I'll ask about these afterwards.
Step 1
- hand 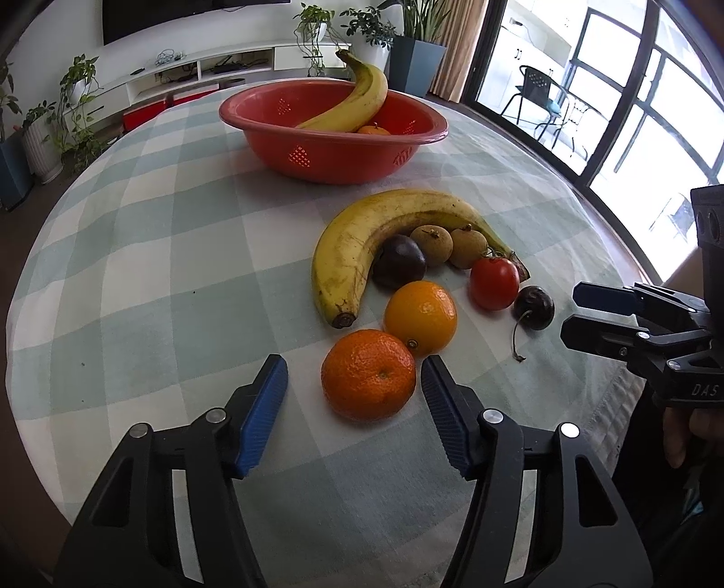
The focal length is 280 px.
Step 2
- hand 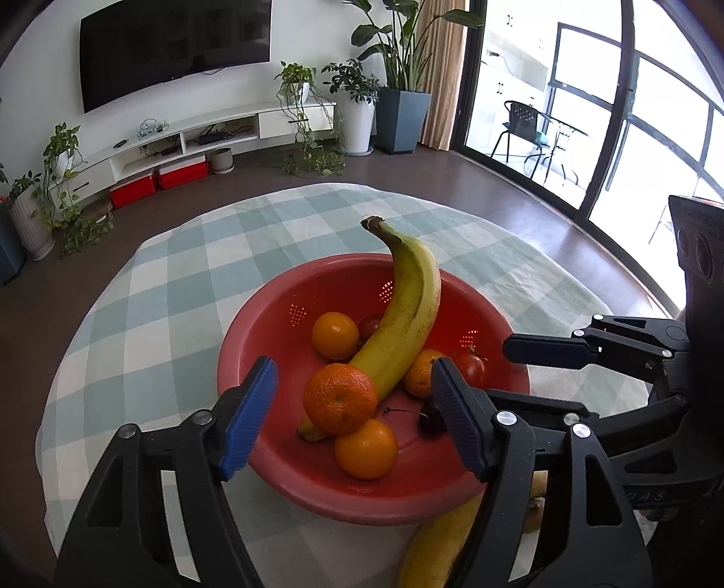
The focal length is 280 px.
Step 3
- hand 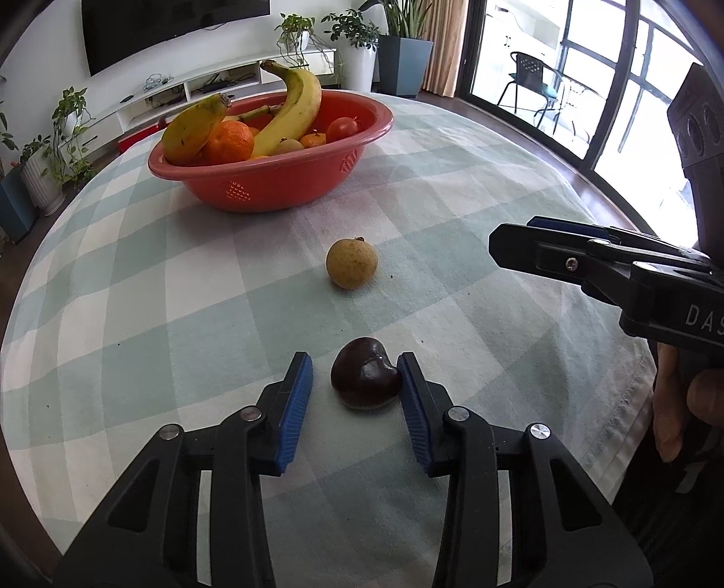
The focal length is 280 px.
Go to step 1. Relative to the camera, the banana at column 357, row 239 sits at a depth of 14 cm.
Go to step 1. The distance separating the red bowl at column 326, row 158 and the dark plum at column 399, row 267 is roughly 9 cm.
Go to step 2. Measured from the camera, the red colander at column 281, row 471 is 10 cm away.
